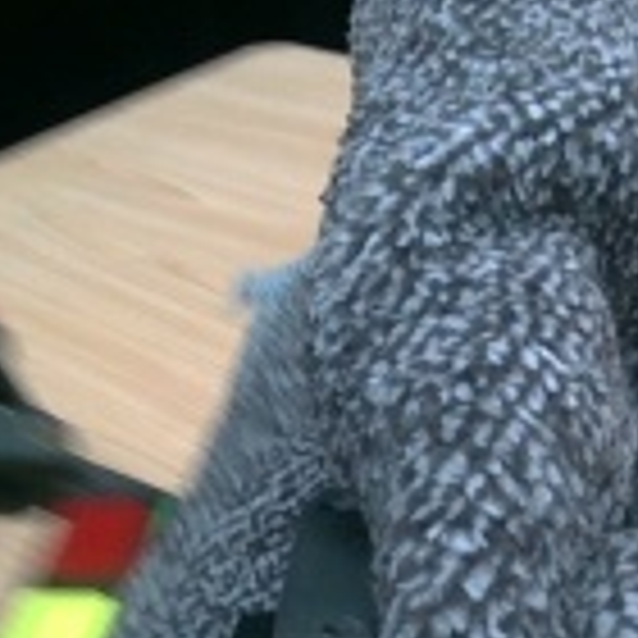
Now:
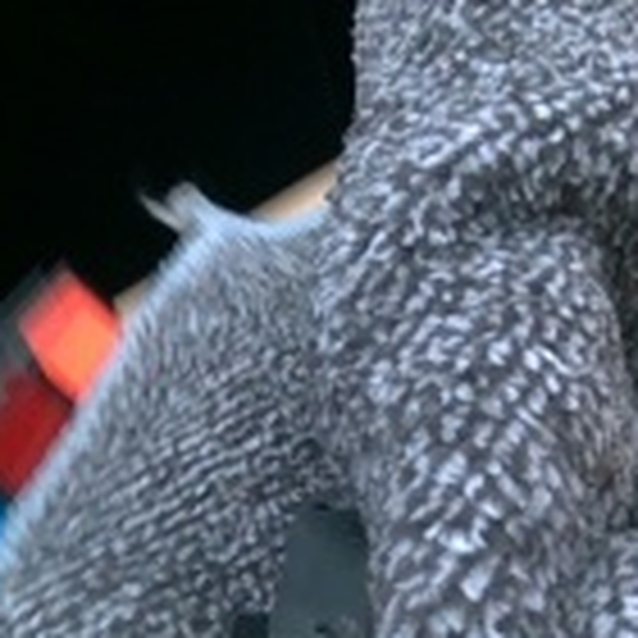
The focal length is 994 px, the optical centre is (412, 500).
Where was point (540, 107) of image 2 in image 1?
moved
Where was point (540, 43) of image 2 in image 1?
moved
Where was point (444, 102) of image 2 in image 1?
moved
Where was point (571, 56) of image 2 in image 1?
moved
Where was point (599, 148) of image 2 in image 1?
moved
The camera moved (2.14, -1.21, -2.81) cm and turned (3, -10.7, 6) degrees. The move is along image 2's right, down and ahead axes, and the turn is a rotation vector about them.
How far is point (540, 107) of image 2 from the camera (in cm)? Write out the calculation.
In image 1: it moved, so can't triangulate
Depth by eye ≈ 8.6 cm
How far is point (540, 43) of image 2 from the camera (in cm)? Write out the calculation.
In image 1: it moved, so can't triangulate
Depth by eye ≈ 9.1 cm
